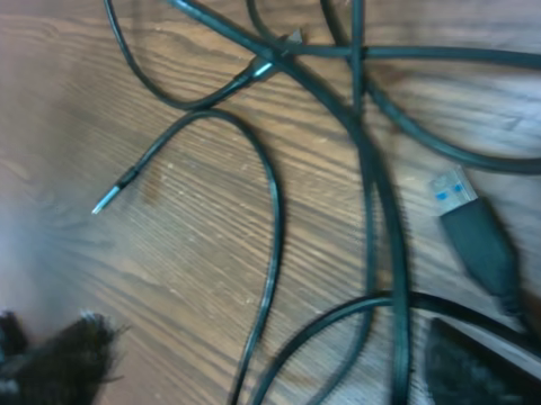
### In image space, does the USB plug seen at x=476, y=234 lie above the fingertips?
yes

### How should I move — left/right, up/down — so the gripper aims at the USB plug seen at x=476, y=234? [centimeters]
6.5 cm right / 1.3 cm up

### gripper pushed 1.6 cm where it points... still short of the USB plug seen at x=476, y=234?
yes

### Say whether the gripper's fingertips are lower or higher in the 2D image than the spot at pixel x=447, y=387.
higher

